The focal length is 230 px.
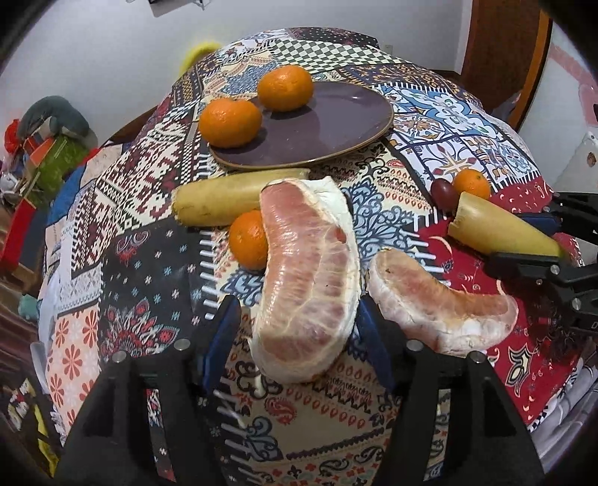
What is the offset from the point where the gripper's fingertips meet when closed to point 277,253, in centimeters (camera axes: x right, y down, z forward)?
(-1.1, -2.9, -1.5)

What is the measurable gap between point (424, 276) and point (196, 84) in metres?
0.57

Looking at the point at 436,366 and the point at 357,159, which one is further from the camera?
the point at 357,159

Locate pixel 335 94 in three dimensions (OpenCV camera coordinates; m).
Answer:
(0.044, -0.181, 0.241)

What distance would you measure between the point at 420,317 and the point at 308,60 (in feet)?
1.55

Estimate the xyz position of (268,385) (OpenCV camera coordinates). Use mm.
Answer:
(-17, 76, 103)

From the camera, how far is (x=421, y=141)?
0.18 meters

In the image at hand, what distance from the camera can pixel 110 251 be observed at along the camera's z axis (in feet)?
0.56

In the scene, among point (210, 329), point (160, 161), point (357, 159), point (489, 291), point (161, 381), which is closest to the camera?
point (161, 381)

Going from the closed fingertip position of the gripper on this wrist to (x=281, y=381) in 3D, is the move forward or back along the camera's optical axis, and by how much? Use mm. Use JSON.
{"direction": "back", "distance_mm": 35}

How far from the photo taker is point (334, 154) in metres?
0.16

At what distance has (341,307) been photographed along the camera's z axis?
4.12 inches

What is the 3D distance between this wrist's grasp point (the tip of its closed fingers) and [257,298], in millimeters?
26

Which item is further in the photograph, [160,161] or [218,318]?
[160,161]

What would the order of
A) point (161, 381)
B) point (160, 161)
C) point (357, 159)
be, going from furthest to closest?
point (160, 161) → point (357, 159) → point (161, 381)

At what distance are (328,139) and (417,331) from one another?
6.92 inches

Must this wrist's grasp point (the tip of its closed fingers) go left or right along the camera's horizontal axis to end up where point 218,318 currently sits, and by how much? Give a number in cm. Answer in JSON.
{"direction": "left", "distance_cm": 3.5}

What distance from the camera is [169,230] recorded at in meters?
0.17

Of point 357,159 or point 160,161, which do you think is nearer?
point 357,159

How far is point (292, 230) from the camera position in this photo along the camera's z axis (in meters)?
0.12

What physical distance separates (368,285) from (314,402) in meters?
0.07

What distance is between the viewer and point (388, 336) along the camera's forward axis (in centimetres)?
8.0

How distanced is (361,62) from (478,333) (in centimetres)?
44.3

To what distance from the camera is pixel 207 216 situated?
0.15 metres

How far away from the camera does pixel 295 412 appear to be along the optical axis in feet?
0.30

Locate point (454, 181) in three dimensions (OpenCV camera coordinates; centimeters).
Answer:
(11.9, -4.6, 14.4)

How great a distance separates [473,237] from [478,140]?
0.15 m
